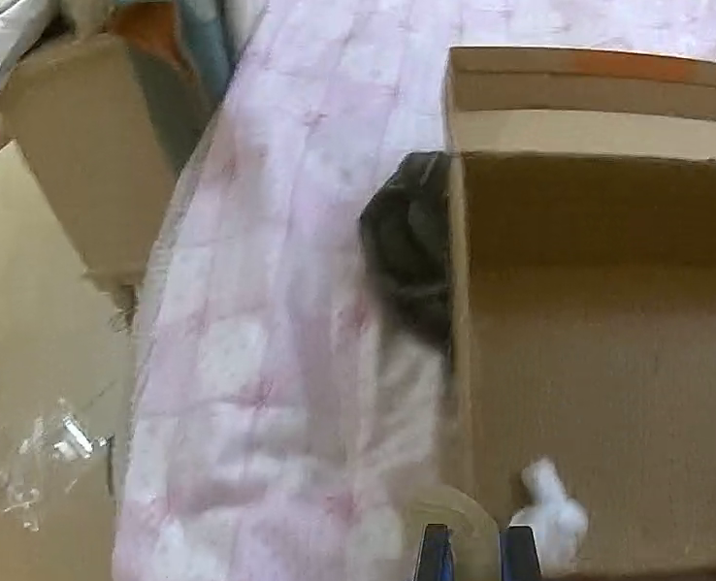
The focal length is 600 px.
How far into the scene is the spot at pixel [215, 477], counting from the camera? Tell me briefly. The spot at pixel [215, 477] lies at roughly 32.4 cm from the camera.
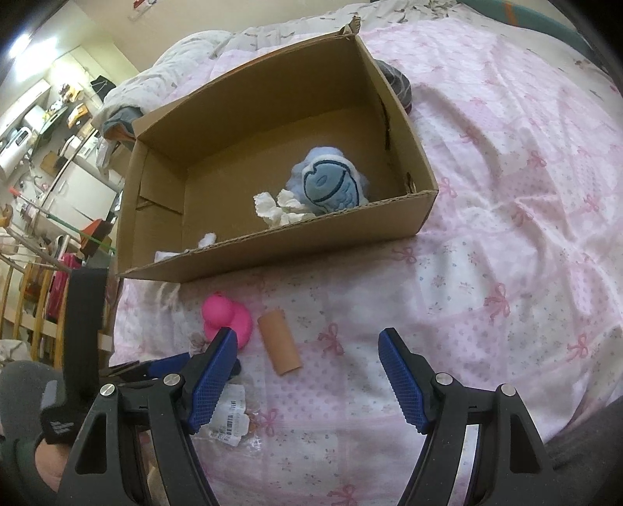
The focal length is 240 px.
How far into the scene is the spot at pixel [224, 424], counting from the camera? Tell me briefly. The spot at pixel [224, 424] lies at roughly 16.2 cm from the camera.
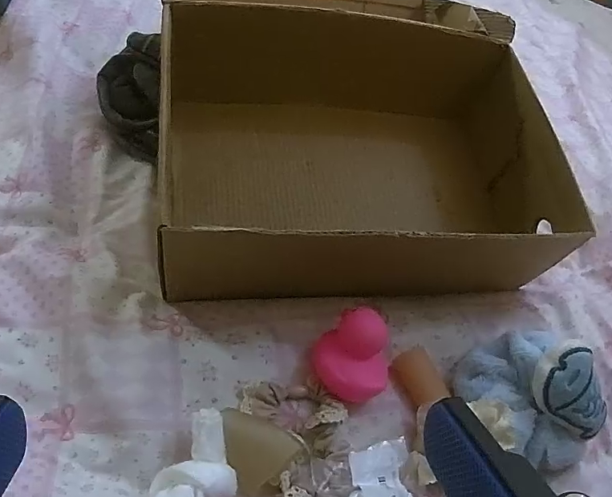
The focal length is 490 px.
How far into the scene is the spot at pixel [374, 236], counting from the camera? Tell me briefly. The spot at pixel [374, 236] lies at roughly 25.7 cm from the camera.
